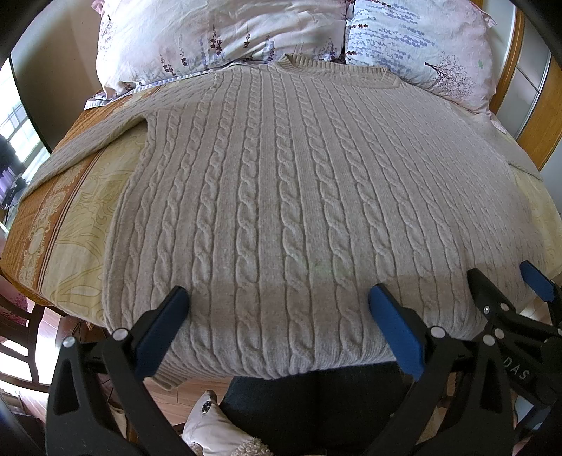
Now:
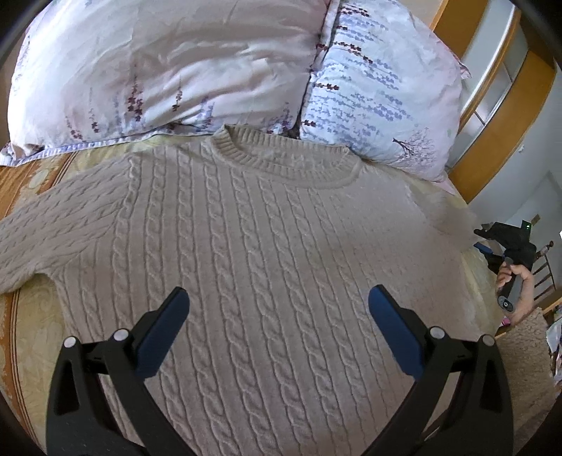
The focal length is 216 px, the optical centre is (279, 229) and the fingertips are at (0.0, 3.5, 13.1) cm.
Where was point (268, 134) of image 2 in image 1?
[320, 61]
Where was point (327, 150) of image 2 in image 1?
[370, 71]
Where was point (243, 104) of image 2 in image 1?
[295, 38]
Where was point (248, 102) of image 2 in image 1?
[299, 37]
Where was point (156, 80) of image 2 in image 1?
[230, 28]
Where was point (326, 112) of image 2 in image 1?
[362, 42]
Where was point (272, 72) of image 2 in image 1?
[313, 18]
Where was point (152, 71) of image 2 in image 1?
[226, 23]
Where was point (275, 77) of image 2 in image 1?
[316, 21]
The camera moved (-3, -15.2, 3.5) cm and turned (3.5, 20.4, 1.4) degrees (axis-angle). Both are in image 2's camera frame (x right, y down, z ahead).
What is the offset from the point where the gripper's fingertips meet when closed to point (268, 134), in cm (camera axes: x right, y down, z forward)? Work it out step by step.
Same point in image 1: (320, 61)
Lens distortion: too large to triangulate
Depth by eye ≈ 28.6 cm
Right of the camera ≈ -1.5 cm
Down from the camera ≈ -13.5 cm
From the fingertips = (right, down, depth) - fingertips = (-1.5, -13.5, 28.6) - (0.0, 3.5, 13.1) = (-1.5, -17.0, 15.5) cm
Between the fingers? no
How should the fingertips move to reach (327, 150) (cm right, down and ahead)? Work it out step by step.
Same point in image 1: (370, 71)
Lens distortion: too large to triangulate
Depth by eye ≈ 30.5 cm
Right of the camera ≈ 7.3 cm
Down from the camera ≈ -11.9 cm
From the fingertips = (right, down, depth) - fingertips = (7.3, -11.9, 30.5) - (0.0, 3.5, 13.1) = (7.3, -15.4, 17.4) cm
Between the fingers? no
